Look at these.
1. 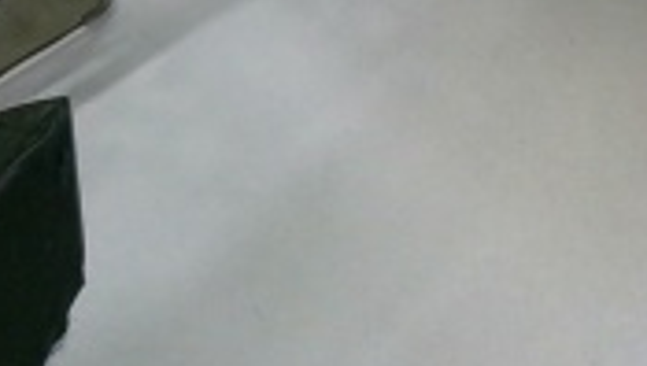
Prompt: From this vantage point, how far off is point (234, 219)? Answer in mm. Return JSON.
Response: {"value_mm": 221}

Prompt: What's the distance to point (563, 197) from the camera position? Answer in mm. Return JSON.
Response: {"value_mm": 233}

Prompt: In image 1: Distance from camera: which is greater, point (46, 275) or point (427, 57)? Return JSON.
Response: {"value": "point (427, 57)"}

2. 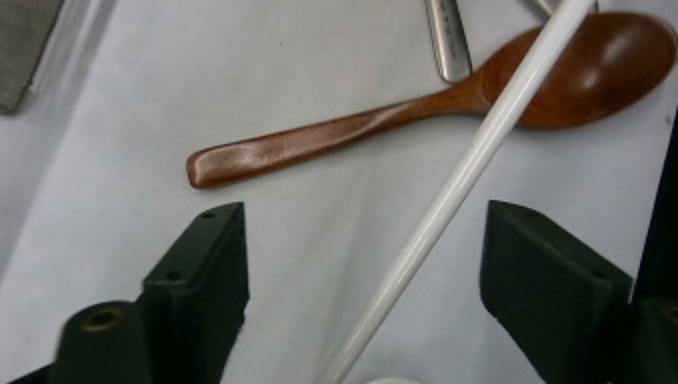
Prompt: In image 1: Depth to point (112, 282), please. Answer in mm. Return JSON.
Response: {"value_mm": 210}

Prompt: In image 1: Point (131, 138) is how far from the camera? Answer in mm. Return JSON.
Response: {"value_mm": 230}

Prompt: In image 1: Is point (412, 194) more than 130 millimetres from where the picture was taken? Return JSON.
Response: {"value": true}

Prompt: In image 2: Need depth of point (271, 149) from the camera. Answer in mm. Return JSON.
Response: {"value_mm": 172}

